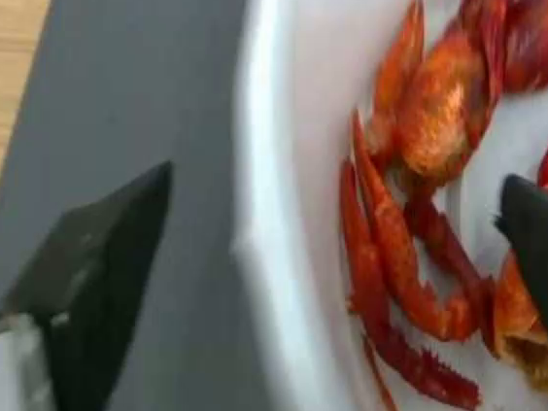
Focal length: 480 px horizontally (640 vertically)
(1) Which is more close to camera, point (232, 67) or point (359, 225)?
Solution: point (359, 225)
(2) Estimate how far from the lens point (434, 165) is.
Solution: 15.5cm
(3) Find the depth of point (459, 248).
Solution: 15.7cm
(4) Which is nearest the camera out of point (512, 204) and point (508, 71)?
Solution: point (512, 204)
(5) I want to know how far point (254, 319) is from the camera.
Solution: 16.7cm
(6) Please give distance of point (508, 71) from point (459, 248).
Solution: 5.3cm
